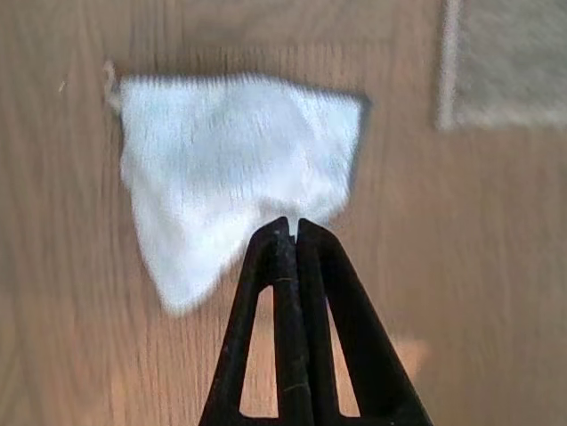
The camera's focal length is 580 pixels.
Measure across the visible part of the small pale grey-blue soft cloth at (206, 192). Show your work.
Real size ~ 14.3 cm
Edge pixels: (129, 191), (348, 196)
Size in pixels = sqrt((348 - 129)**2 + (196 - 191)**2) = 219 px
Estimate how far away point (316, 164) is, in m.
0.36
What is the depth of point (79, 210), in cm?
38.6
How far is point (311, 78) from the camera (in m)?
0.36
